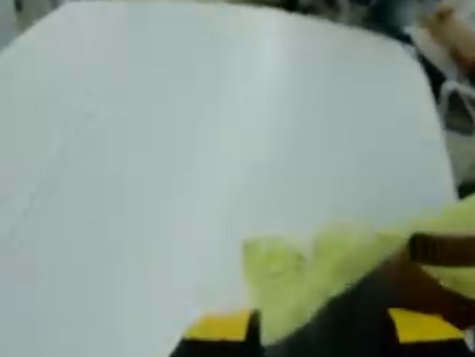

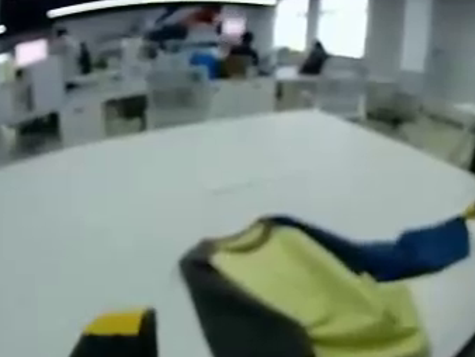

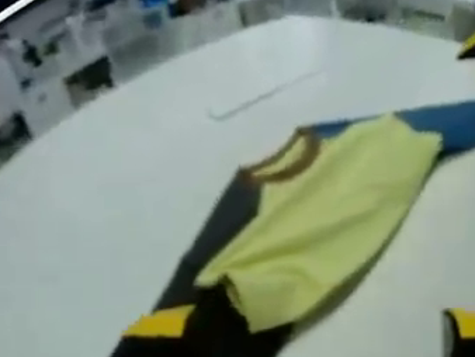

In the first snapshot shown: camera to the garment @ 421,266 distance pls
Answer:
12 cm.
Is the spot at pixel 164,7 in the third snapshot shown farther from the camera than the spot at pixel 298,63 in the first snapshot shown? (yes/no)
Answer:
Yes.
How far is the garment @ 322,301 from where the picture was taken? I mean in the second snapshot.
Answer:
37 cm.
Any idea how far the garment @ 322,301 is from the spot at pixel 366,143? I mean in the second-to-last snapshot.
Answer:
76 cm.
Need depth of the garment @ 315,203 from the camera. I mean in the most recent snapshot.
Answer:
33 cm.
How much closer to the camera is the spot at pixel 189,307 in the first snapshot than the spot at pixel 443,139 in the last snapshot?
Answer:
9 cm.
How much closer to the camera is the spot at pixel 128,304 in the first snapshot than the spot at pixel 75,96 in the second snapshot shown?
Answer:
212 cm.
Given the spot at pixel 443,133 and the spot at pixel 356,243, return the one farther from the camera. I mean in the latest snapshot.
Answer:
The spot at pixel 443,133.
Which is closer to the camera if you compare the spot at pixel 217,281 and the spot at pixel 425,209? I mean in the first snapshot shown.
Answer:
The spot at pixel 217,281.
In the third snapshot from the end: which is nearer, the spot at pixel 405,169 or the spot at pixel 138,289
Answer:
The spot at pixel 138,289.
